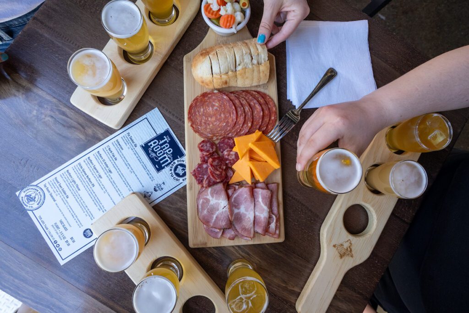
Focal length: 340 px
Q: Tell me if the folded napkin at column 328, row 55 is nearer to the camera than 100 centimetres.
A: yes
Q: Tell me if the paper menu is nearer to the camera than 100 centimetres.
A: yes
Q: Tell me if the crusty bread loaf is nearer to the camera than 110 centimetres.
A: yes
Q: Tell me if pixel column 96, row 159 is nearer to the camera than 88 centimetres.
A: yes
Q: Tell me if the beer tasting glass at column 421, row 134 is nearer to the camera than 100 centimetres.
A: yes
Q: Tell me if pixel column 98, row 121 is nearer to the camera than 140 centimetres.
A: yes
